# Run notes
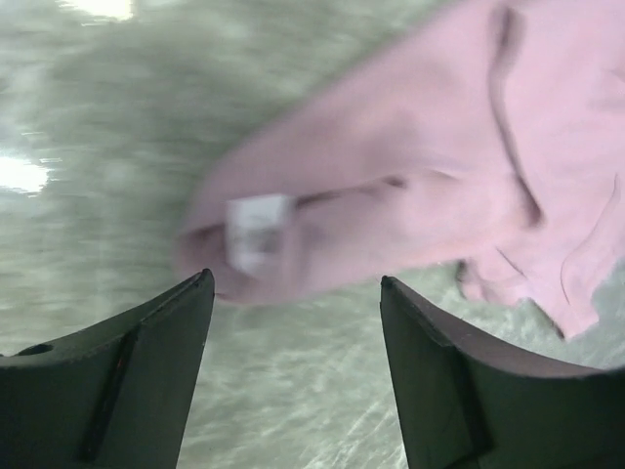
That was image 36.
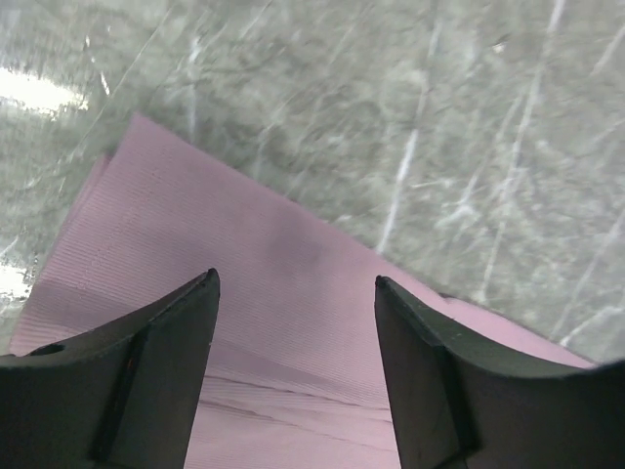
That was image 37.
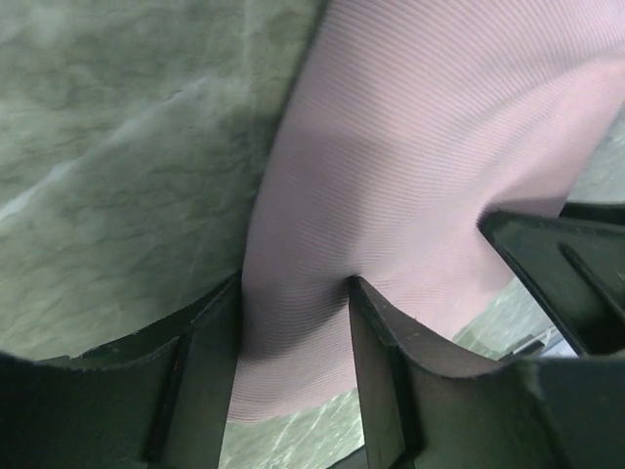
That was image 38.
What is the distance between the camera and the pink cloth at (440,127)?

5.1 inches

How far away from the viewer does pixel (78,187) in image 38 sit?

4.0 inches

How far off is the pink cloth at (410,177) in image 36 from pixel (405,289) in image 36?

5.4 inches

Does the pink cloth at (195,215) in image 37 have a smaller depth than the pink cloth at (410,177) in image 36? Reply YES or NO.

YES

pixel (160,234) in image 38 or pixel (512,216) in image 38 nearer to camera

Pixel (160,234) in image 38

